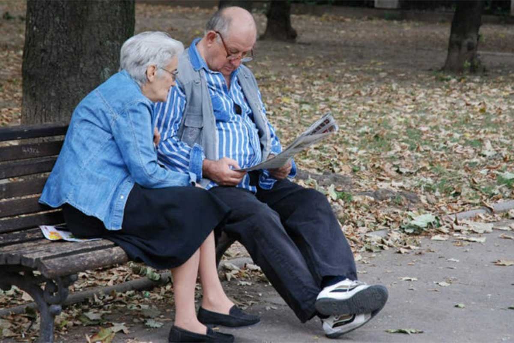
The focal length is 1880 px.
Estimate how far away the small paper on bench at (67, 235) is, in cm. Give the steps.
Opposite edges: (43, 236), (101, 239)
Real size ≈ 25.8 cm
Apparent size = √((101 − 43)² + (239 − 236)²) = 58 px
Distance = focal length × real size / apparent size = 1880 × 25.8 / 58 = 836.3 cm
